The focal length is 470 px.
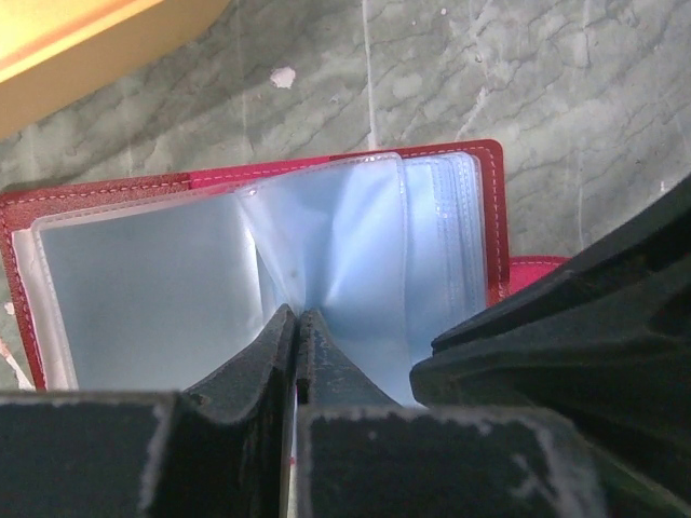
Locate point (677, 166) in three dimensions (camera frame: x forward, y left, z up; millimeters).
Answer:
(174, -120, 34)

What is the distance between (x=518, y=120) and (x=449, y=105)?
25mm

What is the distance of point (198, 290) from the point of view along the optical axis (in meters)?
0.139

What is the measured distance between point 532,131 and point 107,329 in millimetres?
152

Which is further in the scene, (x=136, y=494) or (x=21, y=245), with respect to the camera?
(x=21, y=245)

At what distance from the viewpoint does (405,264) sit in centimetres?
15.1

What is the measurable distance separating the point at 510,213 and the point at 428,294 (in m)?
0.043

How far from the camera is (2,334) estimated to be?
0.141 meters

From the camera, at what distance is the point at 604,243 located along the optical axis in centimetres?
9.7

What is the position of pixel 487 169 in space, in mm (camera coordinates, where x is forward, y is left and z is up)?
(161, -48, 30)

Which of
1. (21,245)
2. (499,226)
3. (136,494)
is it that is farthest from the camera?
(499,226)

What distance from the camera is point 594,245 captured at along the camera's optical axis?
9.9 cm

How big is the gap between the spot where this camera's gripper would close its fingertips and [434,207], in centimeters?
5.5

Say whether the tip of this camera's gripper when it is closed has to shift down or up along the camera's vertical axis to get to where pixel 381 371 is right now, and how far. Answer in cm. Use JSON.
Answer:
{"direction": "down", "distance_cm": 1.9}

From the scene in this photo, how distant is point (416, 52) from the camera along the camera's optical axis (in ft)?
0.492

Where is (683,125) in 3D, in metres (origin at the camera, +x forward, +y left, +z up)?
(0.172, -0.121, 0.048)

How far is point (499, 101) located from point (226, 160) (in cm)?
9.2

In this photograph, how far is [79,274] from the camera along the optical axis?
0.134 metres

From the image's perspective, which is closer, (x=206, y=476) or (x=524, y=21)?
(x=206, y=476)

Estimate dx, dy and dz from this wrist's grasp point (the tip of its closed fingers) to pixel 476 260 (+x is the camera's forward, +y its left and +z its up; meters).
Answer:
(0.010, -0.058, 0.018)

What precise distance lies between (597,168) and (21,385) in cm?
20.9

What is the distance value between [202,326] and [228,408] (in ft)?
0.243

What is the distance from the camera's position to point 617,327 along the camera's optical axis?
7.3 centimetres

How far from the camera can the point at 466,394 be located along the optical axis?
110 millimetres

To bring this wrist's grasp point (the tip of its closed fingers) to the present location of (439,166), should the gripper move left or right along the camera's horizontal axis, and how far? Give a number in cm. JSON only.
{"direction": "right", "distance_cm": 4.4}

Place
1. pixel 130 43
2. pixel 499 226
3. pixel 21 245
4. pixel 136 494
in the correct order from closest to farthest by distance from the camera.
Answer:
1. pixel 136 494
2. pixel 130 43
3. pixel 21 245
4. pixel 499 226

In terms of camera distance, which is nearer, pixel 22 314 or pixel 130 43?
pixel 130 43
